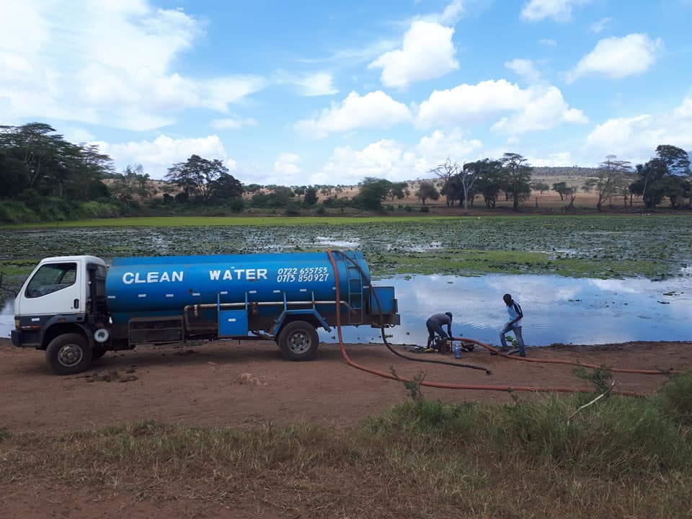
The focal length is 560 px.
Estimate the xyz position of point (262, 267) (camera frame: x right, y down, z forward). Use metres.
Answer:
(-1.78, 0.18, 11.91)

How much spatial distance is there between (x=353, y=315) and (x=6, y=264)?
864 inches

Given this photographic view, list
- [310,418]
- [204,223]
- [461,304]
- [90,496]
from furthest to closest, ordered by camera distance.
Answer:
1. [204,223]
2. [461,304]
3. [310,418]
4. [90,496]

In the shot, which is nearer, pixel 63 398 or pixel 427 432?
pixel 427 432

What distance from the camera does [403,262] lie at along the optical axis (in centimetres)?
2986

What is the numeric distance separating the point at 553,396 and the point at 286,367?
5765 mm

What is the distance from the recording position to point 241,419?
8.05m

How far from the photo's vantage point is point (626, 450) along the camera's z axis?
5770 millimetres

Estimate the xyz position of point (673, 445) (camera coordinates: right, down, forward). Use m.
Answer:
(3.52, 2.00, 5.99)

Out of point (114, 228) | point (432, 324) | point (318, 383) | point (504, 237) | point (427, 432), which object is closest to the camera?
point (427, 432)

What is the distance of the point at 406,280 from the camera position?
79.5 feet

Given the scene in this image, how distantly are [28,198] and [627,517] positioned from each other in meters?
70.4

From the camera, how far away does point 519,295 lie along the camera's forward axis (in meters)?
20.9

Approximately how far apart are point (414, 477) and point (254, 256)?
25.6ft

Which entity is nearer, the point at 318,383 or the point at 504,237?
the point at 318,383

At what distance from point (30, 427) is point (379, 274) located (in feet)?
60.9

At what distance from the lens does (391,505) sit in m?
5.06

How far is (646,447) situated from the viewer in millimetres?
5863

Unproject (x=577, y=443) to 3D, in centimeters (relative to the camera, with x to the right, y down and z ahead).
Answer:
(243, 193, 584)

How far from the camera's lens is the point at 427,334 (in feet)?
50.2

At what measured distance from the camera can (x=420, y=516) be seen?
490 centimetres

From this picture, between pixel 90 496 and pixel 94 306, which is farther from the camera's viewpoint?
pixel 94 306

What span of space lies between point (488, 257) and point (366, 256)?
7082mm
